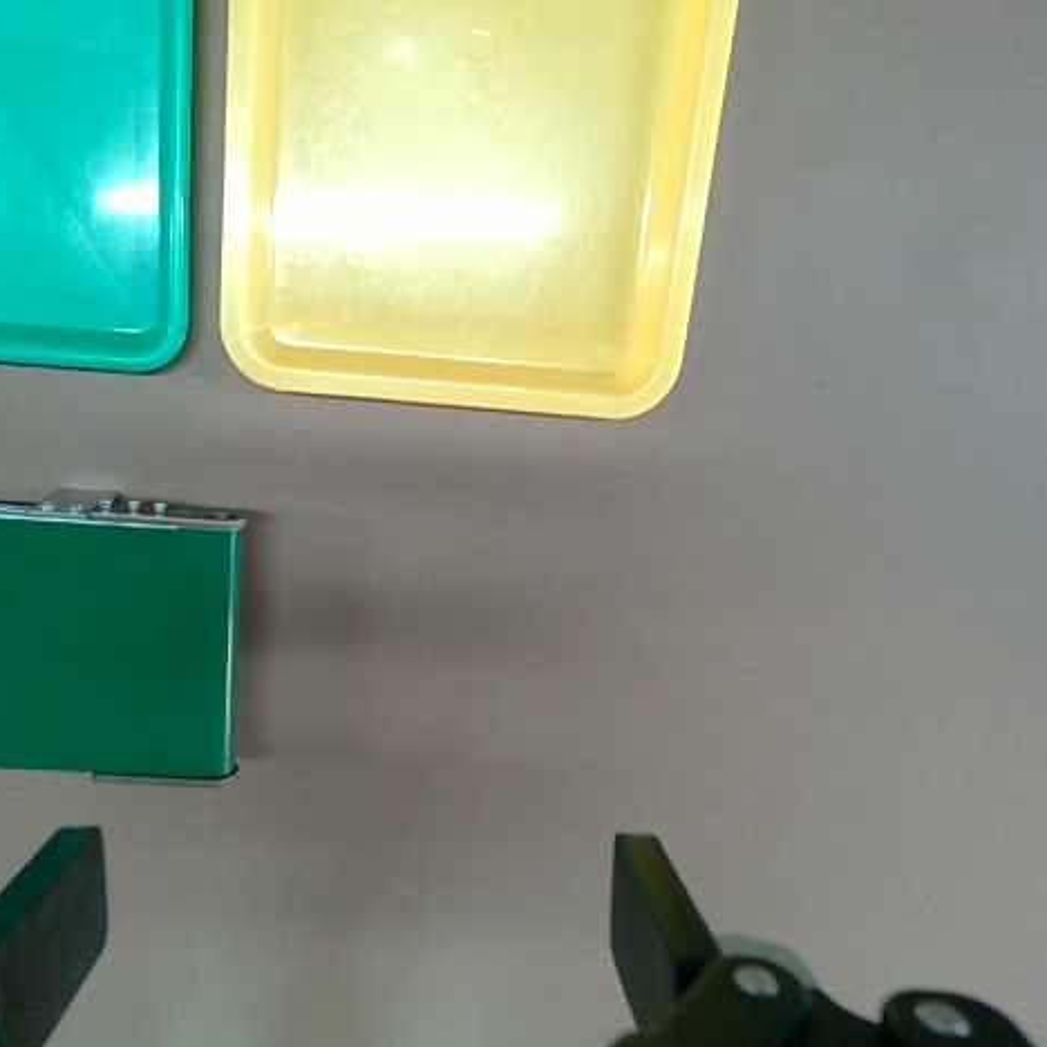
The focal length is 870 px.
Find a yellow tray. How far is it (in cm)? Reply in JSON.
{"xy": [466, 180], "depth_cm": 49.3}
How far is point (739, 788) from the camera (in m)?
0.604
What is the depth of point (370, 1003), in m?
0.634
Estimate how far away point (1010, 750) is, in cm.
60.9
